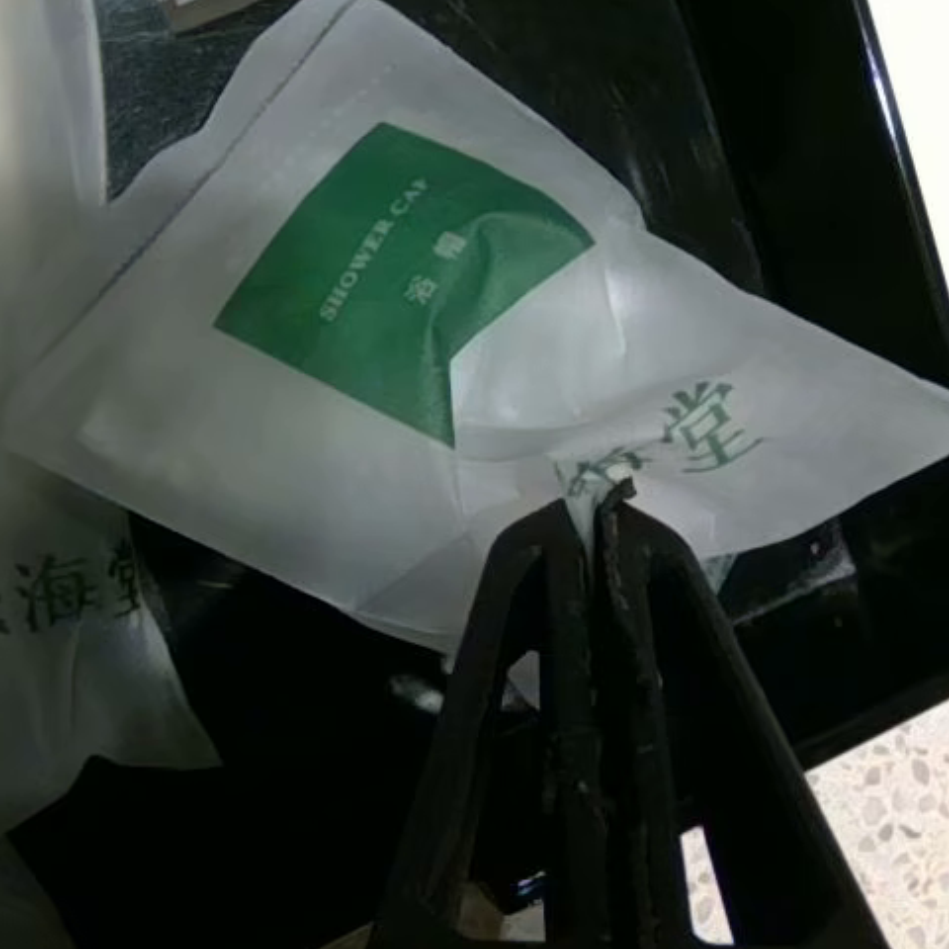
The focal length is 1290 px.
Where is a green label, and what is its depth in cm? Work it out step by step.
Position in the image: (422, 236)
Endpoints: (330, 384), (485, 164)
Size in pixels = √((485 - 330)² + (384 - 164)²) = 269 px
Real size ≈ 3.3 cm
Depth = focal length · real size / size in pixels = 1290 · 3.3 / 269 = 15.8 cm
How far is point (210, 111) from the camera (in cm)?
17.9
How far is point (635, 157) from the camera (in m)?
0.20
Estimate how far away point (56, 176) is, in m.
0.16
